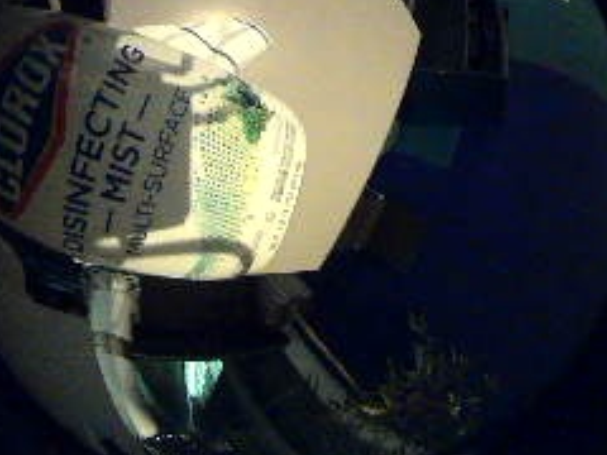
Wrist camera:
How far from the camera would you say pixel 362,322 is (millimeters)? Approx. 1675mm.
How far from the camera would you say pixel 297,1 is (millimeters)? Approx. 161mm.
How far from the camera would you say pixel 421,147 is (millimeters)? Approx. 1243mm.
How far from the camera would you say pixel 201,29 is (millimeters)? Approx. 125mm.
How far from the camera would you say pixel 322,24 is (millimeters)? Approx. 206mm.
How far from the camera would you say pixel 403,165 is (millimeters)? Approx. 1352mm.
